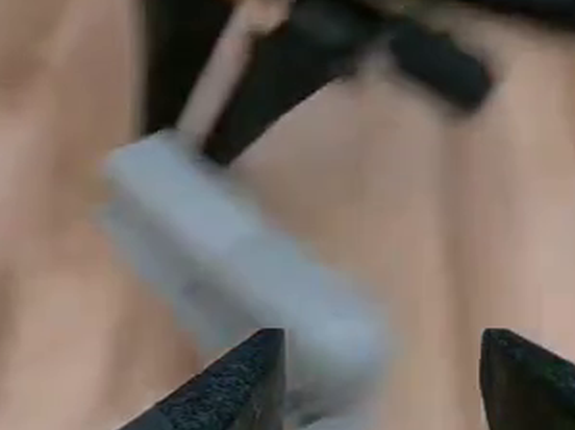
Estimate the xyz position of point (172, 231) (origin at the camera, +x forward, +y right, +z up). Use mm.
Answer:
(199, -36, -5)

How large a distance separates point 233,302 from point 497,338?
10.3cm

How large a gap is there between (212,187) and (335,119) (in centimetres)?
10.9

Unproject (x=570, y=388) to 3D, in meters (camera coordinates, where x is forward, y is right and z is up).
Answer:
(0.077, 0.037, -0.023)

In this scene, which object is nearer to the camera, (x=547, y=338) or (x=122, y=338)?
(x=122, y=338)

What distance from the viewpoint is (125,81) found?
0.287m

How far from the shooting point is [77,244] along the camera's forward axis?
0.756ft

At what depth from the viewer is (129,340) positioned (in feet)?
0.693

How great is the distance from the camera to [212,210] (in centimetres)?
20.2

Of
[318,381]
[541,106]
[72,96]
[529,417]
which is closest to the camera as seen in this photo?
[529,417]

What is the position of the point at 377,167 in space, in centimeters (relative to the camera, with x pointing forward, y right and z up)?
(28.6, 4.2, 2.1)

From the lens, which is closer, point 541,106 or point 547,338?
point 547,338

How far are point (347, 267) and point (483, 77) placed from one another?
96mm

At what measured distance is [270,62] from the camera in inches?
8.50

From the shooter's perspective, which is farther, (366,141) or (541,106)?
(541,106)

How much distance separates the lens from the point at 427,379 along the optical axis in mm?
223

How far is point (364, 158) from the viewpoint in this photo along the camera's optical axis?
0.288 meters

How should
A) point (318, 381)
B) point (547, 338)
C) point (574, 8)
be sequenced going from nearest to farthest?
point (318, 381)
point (547, 338)
point (574, 8)

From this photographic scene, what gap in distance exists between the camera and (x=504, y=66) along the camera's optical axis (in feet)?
1.177

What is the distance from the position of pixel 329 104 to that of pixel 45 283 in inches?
6.14

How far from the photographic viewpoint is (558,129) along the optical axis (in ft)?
1.090

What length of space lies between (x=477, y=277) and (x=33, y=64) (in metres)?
0.213

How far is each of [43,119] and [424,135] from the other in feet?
0.567
